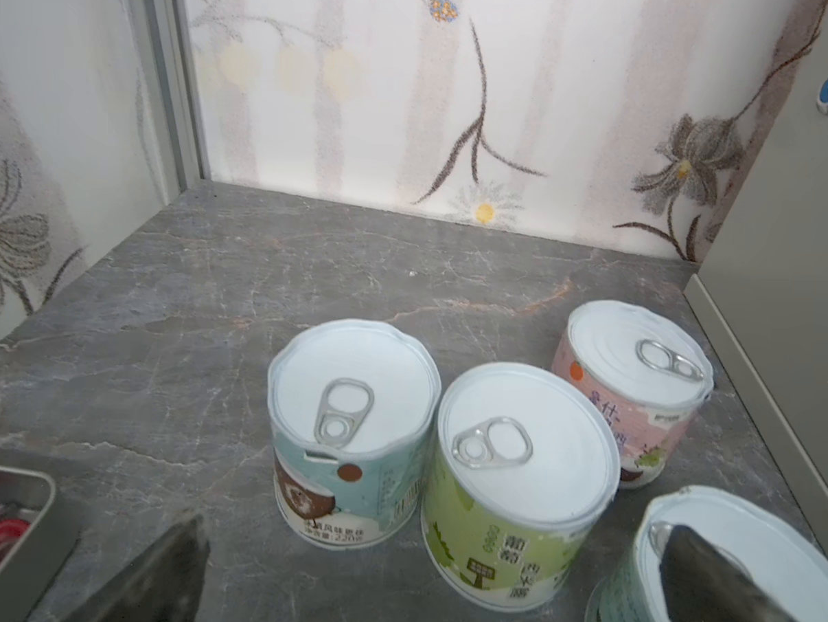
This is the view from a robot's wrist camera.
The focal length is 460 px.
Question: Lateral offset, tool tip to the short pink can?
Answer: 10.8 cm right

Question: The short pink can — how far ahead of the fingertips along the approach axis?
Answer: 12.3 cm

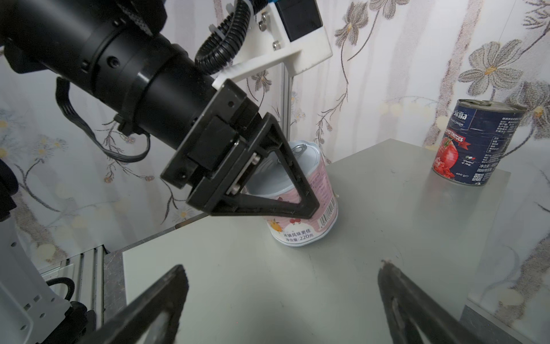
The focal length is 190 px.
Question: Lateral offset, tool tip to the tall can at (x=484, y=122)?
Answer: 27.7 cm right

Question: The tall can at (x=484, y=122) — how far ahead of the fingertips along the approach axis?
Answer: 19.5 cm

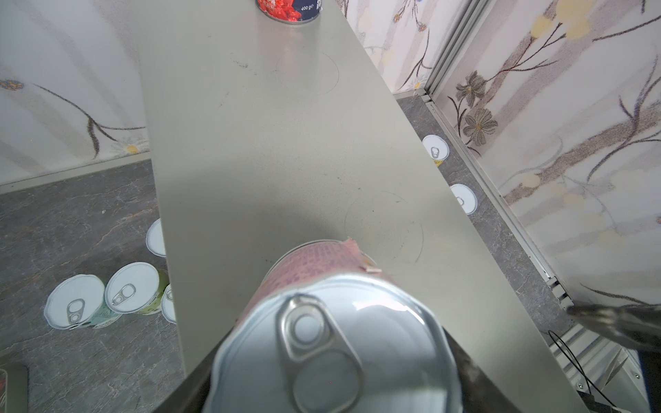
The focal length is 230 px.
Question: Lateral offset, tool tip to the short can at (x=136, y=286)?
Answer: 32.7 cm left

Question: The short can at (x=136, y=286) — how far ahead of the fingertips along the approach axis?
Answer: 22.3 cm

